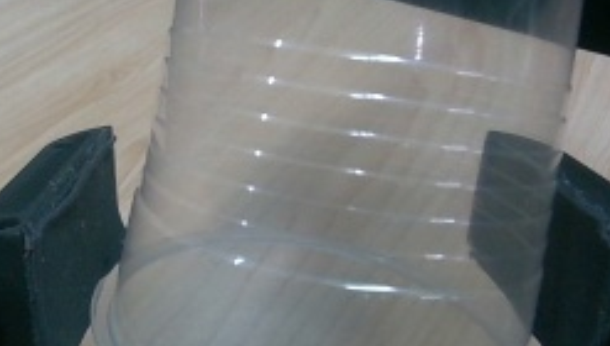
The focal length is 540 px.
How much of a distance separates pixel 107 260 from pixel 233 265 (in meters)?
0.03

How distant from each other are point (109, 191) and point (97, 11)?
0.34 metres

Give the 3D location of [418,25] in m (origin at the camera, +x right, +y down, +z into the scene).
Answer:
(0.014, -0.019, 0.068)

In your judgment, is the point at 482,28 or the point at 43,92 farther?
the point at 43,92

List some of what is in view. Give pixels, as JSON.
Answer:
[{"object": "clear plastic cup", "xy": [342, 176]}]

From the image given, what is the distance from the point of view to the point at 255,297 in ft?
0.23

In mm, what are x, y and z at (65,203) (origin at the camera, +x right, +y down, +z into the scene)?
(-34, 4, 73)

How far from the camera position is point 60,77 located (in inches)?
12.53

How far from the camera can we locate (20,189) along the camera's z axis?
0.241 ft

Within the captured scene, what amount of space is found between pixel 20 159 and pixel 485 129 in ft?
0.84

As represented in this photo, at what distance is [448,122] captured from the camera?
7.0cm

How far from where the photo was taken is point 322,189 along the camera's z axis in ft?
0.23

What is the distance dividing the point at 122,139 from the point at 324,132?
23.3 centimetres

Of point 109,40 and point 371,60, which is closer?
point 371,60

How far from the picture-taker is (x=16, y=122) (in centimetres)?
28.6

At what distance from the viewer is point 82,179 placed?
0.260 ft

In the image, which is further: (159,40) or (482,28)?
(159,40)

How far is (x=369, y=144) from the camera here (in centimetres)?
6.9
